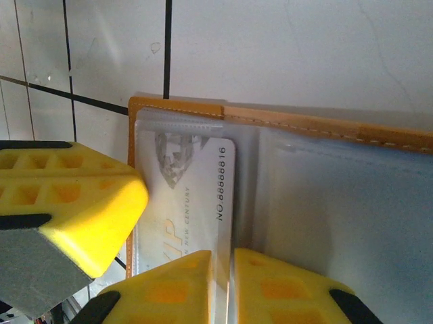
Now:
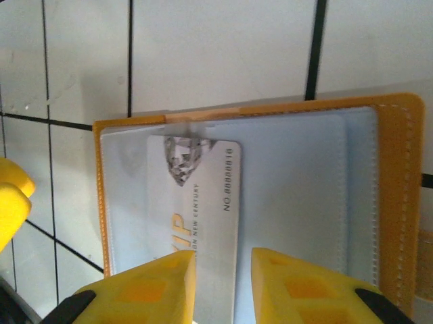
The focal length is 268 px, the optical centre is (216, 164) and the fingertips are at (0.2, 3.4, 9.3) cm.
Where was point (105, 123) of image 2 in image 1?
[142, 101]
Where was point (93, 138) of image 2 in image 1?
[123, 119]
